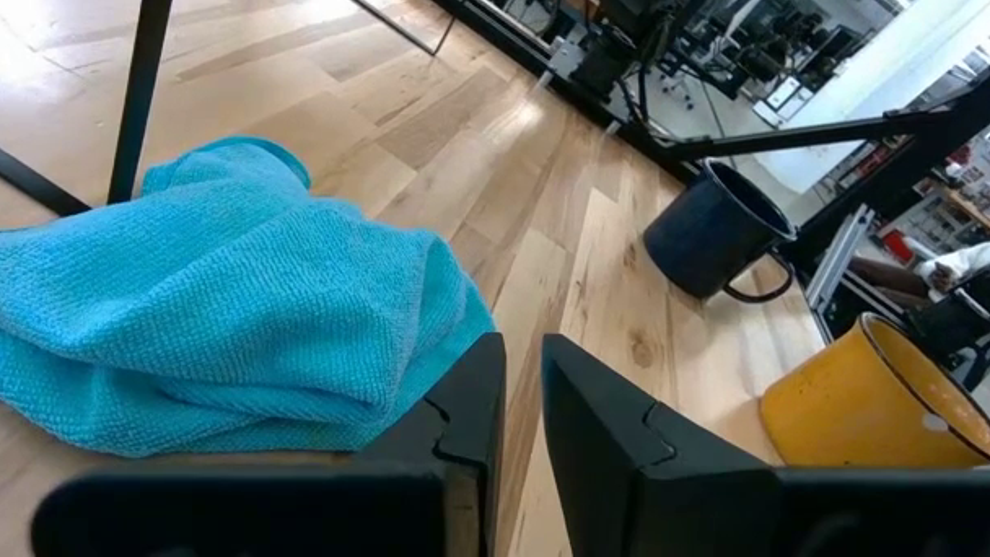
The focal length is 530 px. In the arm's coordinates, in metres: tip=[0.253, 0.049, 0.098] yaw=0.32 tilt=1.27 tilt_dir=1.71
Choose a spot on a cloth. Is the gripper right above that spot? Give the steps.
Cloth: pixel (202, 337)
Where the gripper would land: below the image
Error right in the image: about -0.066 m
Error up in the image: about 0.037 m
Image right, in the arm's axes = (cos(yaw), sin(yaw)) = (cos(0.32), sin(0.32)) = (0.949, 0.315)
Image up, in the arm's axes = (-sin(yaw), cos(yaw)) = (-0.315, 0.949)
Move = error right * image right + error up * image up = -0.066 * (0.949, 0.315) + 0.037 * (-0.315, 0.949) = (-0.074, 0.014) m
New position = tip + move = (0.253, 0.049) + (-0.074, 0.014) = (0.179, 0.063) m
Length of the move = sqrt((-0.074)^2 + 0.014^2) = 0.075 m
Lined up (within 0.02 m)? 0.075 >= 0.02, so no
